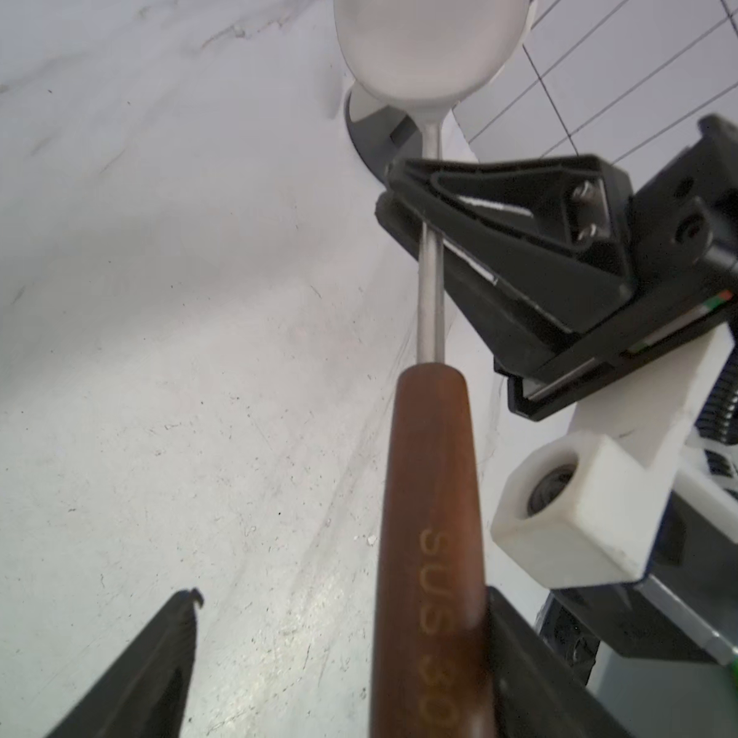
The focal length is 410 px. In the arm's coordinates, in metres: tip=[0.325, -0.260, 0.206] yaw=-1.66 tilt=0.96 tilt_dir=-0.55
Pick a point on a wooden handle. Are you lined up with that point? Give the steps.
Wooden handle: pixel (430, 511)
Spot straight below the gripper: (319, 605)
Error right in the picture ≈ 0.011 m
Error up in the picture ≈ 0.018 m
Picture right, in the arm's axes = (cos(yaw), sin(yaw)) = (cos(-1.66), sin(-1.66)) = (-0.089, -0.996)
Picture up, in the arm's axes = (-sin(yaw), cos(yaw)) = (0.996, -0.089)
Move = error right · picture right + error up · picture up = 0.011 · (-0.089, -0.996) + 0.018 · (0.996, -0.089) = (0.017, -0.013) m
New position = tip + move = (0.325, -0.260) + (0.017, -0.013) = (0.342, -0.273) m
Length of the move = √(0.017² + (-0.013)²) = 0.021 m
Lined up (within 0.02 m)? 0.021 ≥ 0.02, so no
